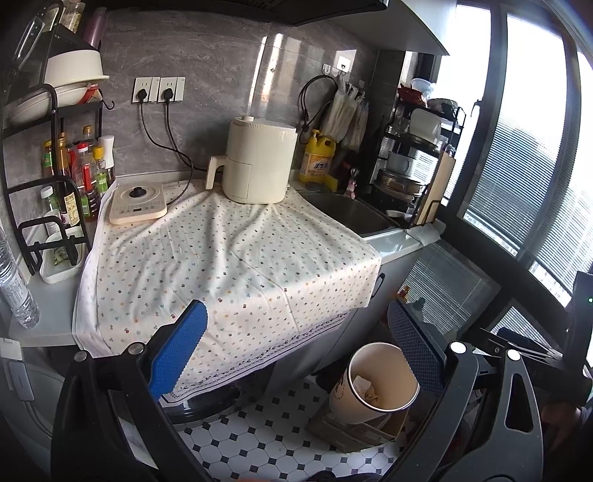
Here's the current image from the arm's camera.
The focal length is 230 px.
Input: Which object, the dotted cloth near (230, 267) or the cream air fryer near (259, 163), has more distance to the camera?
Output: The cream air fryer
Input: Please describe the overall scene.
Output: The scene is a kitchen with grey walls, a black rack of bottles and dishes on the left, and tall windows on the right. A cream appliance with a handle stands at the back of the counter, near a sink and a yellow bottle. Below, an open bin stands on a floor of white tiles with dark accents.
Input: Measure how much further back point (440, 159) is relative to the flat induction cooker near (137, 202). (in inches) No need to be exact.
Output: Approximately 5 in
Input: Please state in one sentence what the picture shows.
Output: The picture shows a kitchen counter covered with a patterned cloth, viewed from above a pair of gripper jaws with blue pads.
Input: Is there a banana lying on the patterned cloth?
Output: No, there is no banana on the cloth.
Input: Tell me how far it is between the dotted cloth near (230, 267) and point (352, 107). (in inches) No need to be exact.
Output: Approximately 34 in
